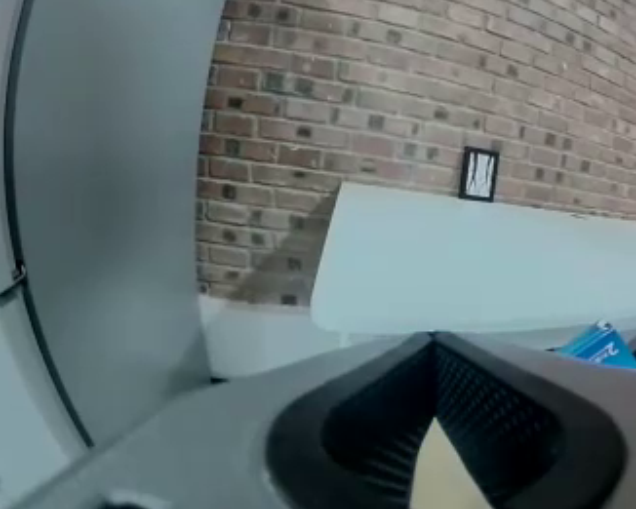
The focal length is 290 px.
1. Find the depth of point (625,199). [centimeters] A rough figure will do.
That's 69 cm.
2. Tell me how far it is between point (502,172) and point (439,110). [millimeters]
Around 270 mm, point to point.
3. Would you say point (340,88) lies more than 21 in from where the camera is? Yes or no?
yes
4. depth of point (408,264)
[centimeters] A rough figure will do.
Roughly 31 cm from the viewpoint.
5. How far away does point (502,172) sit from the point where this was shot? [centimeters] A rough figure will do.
It's roughly 71 cm from the lens.
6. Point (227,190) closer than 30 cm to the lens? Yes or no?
no
